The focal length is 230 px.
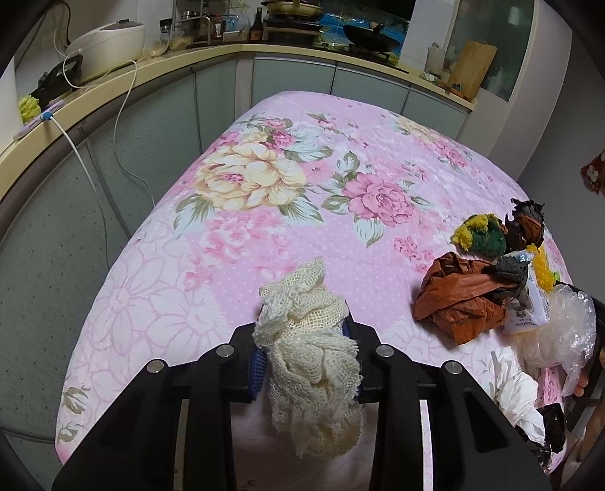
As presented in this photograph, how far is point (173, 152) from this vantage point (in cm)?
50.9

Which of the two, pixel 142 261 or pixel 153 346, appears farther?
pixel 142 261

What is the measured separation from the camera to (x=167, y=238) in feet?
0.488

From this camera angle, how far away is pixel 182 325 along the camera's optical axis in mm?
115

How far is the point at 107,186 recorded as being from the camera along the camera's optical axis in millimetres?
288

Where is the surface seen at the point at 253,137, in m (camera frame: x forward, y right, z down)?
(0.246, -0.057, -0.133)

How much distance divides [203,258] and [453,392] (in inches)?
5.96

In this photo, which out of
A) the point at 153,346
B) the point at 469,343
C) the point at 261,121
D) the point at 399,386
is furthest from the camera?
the point at 261,121

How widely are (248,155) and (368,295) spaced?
0.179 m

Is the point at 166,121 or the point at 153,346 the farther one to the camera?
the point at 166,121

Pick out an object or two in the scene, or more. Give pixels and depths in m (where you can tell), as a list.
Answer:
- cream mesh net (310, 363)
- brown bag (461, 302): 0.114 m
- pink floral cover (265, 189): 0.197 m

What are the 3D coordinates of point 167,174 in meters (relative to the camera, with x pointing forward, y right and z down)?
(0.507, -0.346, -0.198)

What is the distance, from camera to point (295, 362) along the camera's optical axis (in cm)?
7.3

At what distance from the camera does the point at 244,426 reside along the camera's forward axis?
0.290 feet

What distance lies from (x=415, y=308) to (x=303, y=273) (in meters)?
0.086

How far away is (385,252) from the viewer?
0.174 metres

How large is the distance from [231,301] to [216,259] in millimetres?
33

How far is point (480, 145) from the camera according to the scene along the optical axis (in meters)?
0.813
